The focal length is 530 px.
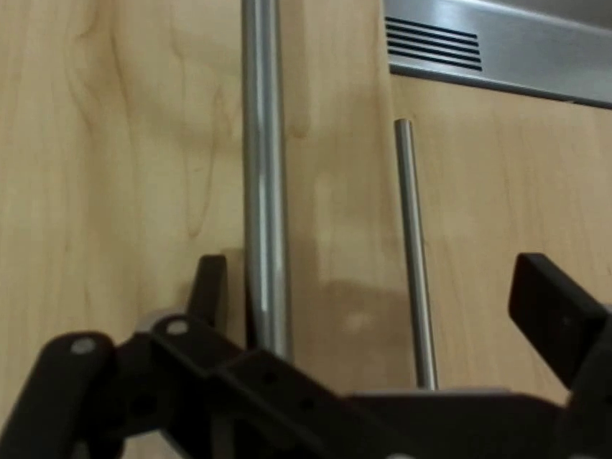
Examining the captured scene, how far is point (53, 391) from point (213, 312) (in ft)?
0.136

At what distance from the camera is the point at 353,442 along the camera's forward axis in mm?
75

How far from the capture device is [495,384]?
30.8cm

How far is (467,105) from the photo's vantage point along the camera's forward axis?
36.6 centimetres

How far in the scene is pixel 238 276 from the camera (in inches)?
6.89

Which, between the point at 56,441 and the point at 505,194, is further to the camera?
the point at 505,194

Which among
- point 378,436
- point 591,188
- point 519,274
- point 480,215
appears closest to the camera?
point 378,436

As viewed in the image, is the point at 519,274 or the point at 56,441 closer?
the point at 56,441

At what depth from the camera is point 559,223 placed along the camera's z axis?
36.1 centimetres

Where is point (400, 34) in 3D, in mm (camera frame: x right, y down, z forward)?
(64, -132, 361)

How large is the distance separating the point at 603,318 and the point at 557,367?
0.020 m

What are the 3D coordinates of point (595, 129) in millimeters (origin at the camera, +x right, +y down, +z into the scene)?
(213, -74, 401)

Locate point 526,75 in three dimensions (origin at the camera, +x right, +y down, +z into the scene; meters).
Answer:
(0.160, -0.112, 0.392)

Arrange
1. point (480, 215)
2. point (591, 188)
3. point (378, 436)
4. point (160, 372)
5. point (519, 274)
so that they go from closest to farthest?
point (378, 436) < point (160, 372) < point (519, 274) < point (480, 215) < point (591, 188)

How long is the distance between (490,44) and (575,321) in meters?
0.307

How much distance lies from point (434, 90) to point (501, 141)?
0.186ft

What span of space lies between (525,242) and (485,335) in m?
0.072

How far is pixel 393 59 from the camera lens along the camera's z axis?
1.161ft

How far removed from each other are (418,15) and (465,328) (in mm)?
215

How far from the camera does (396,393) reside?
100mm

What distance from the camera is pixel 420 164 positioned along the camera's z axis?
33.6cm

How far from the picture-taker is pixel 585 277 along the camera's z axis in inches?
13.96
